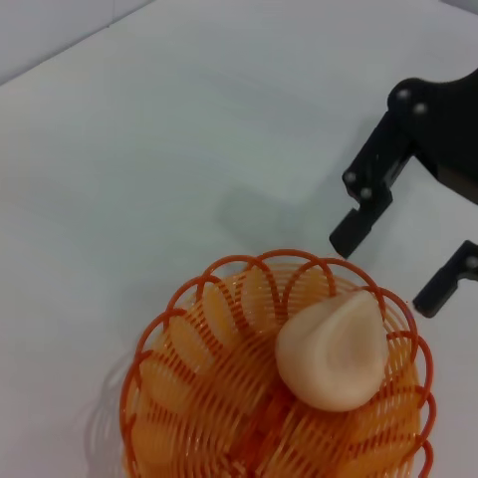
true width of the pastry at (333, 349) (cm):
5.4
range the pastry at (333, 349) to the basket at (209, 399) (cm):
6.6
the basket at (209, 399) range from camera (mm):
300
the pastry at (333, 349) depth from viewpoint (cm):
28.4
